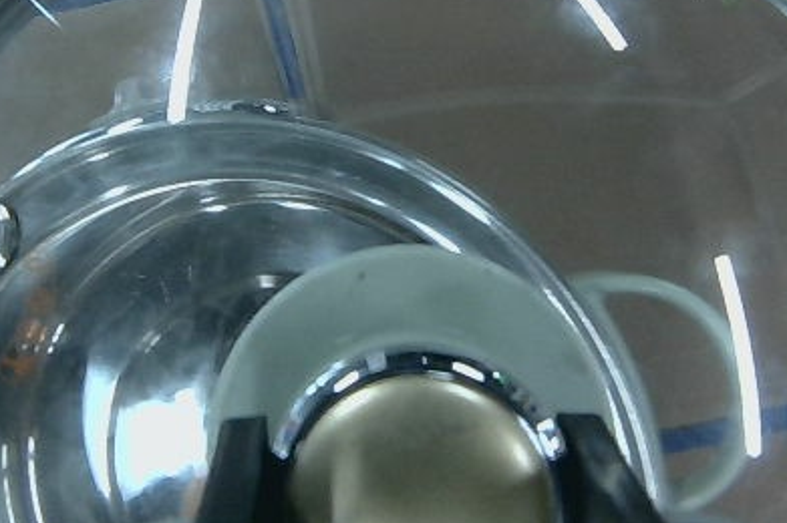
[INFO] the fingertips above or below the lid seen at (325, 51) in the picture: below
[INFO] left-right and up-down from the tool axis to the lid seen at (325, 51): left: 19 mm and up: 65 mm
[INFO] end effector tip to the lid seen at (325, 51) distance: 257 mm
